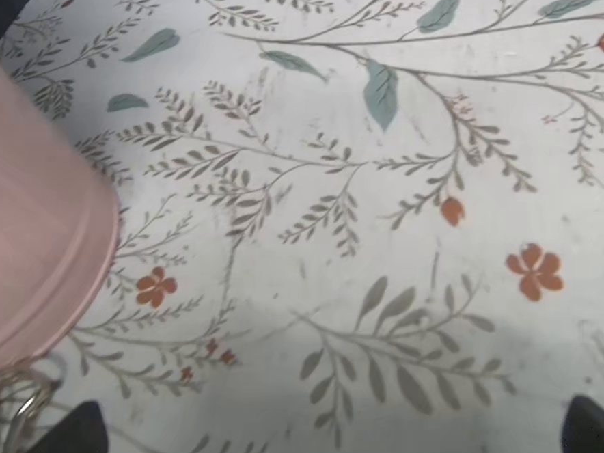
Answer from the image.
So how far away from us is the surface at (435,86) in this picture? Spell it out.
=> eighteen centimetres
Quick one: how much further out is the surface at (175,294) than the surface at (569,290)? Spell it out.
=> three centimetres
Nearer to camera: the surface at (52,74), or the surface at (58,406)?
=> the surface at (58,406)
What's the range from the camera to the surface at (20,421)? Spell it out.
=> sixteen centimetres
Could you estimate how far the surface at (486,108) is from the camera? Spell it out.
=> seventeen centimetres
